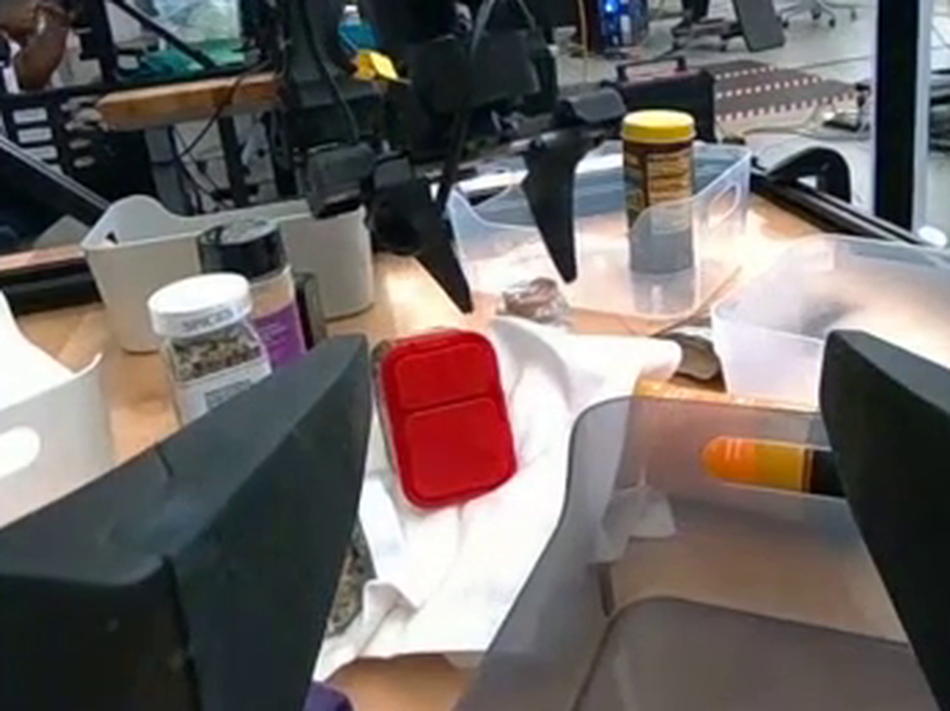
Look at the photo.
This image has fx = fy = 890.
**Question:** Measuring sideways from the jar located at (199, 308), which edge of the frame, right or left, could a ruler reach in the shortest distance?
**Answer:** left

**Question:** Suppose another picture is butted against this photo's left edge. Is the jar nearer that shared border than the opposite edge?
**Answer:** yes

